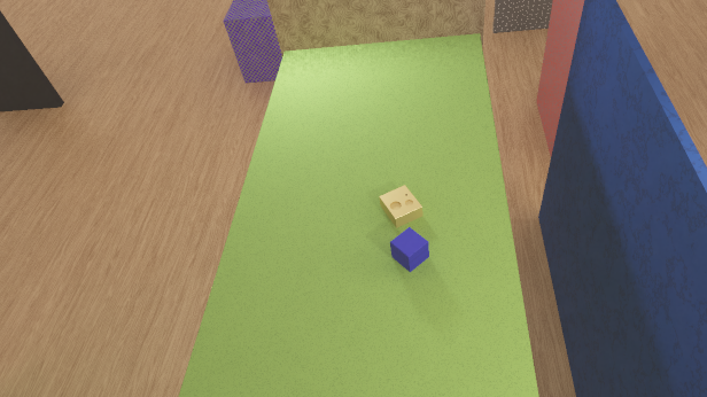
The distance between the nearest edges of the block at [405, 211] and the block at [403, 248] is 4.9 cm.
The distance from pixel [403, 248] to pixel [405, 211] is 11.3 cm.
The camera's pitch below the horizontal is 47 degrees.
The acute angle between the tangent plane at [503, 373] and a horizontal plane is 0 degrees.
